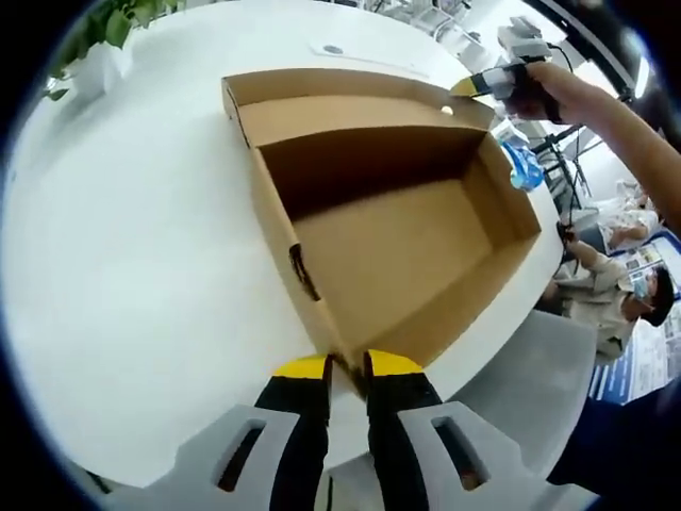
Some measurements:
Query: How far is pixel (x=265, y=167) located from pixel (x=391, y=251)? (in cm) Roughly is fine. Return JSON.
Result: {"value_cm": 14}
Query: How far is pixel (x=445, y=292) located from pixel (x=462, y=91)? (in cm) Roughly is fine. Return JSON.
Result: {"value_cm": 27}
Query: How far is pixel (x=331, y=237) located from pixel (x=371, y=313)? (in cm) Roughly is fine. Return JSON.
Result: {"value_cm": 8}
Query: How far is pixel (x=371, y=313) from where the picture was taken? (in cm) Roughly is fine. Return JSON.
Result: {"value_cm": 19}
Query: Which is at a greater distance from the camera, pixel (x=265, y=167) or pixel (x=292, y=97)? Return JSON.
Result: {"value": "pixel (x=292, y=97)"}
Query: Less than 10cm between the lens and pixel (x=331, y=237)? Return JSON.
Result: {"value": false}
